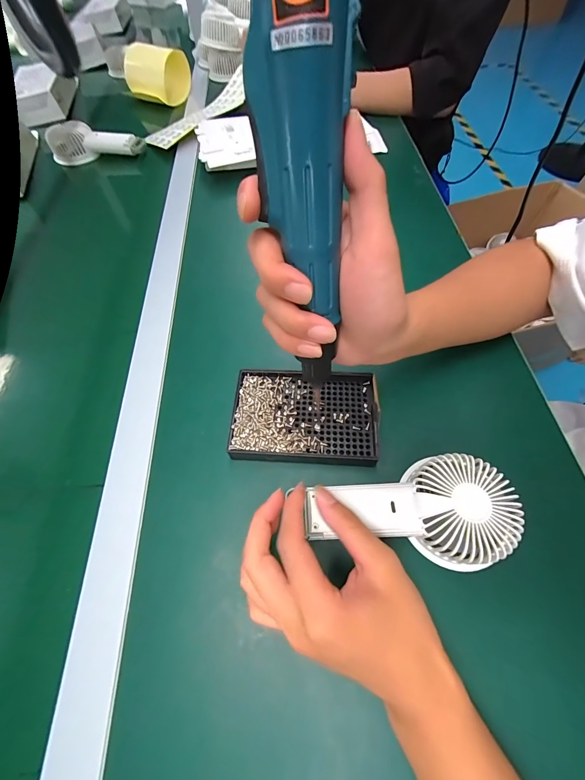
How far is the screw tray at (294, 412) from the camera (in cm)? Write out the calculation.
Endpoints: (231, 416), (379, 420)
Actual span ≈ 14.5 cm
Span in the image = √((379 - 231)² + (420 - 416)²) = 148 px
Focal length ≈ 310 px
Distance from the camera = focal length × actual span / span in the image = 310 × 14.5 / 148 = 30.4 cm
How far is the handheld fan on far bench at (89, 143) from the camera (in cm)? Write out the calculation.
Endpoints: (52, 157), (145, 140)
Actual span ≈ 17.8 cm
Span in the image = √((145 - 52)² + (157 - 140)²) = 95 px
Distance from the camera = focal length × actual span / span in the image = 310 × 17.8 / 95 = 58.1 cm
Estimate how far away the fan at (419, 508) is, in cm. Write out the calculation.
Endpoints: (307, 489), (522, 535)
Actual span ≈ 17.8 cm
Span in the image = √((522 - 307)² + (535 - 489)²) = 220 px
Distance from the camera = focal length × actual span / span in the image = 310 × 17.8 / 220 = 25.1 cm
